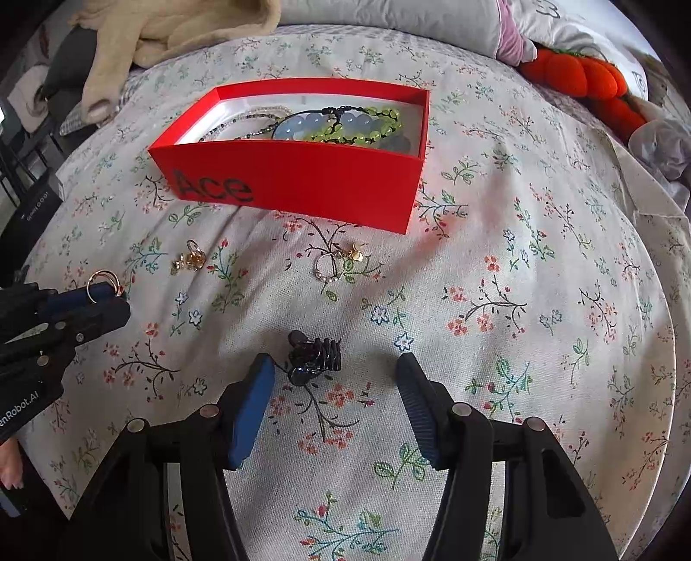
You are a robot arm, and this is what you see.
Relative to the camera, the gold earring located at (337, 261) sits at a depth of fifteen centimetres.
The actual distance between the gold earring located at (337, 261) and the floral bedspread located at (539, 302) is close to thirteen centimetres.
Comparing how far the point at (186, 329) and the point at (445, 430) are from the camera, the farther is the point at (186, 329).
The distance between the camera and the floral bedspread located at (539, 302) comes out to thirteen centimetres.
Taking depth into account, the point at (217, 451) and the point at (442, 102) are forty centimetres apart.
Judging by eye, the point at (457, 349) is twelve centimetres from the camera.
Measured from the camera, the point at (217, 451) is six centimetres away.
